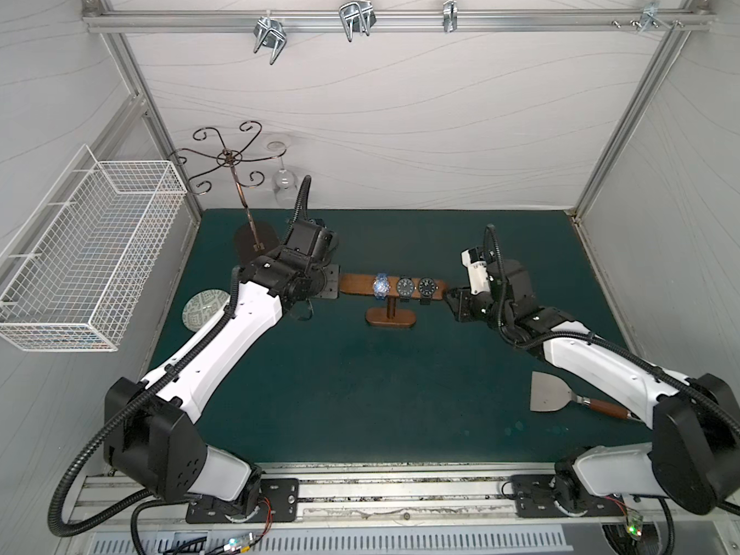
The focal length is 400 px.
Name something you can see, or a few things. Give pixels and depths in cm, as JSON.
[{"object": "blue translucent watch", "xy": [381, 286], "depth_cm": 87.0}, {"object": "wooden T-shaped watch stand", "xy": [349, 283], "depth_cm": 89.2}, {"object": "aluminium crossbar rail", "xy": [108, 10], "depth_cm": 81.1}, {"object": "white wire basket", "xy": [78, 269], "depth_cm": 70.2}, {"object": "green patterned ceramic bowl", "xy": [201, 306], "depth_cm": 99.2}, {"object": "hanging clear wine glass", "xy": [285, 183], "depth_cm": 99.2}]
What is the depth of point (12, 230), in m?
0.620
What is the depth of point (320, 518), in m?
0.738
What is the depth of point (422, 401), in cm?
87.7
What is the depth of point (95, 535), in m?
0.715
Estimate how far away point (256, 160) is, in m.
0.869
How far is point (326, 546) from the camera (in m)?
0.709
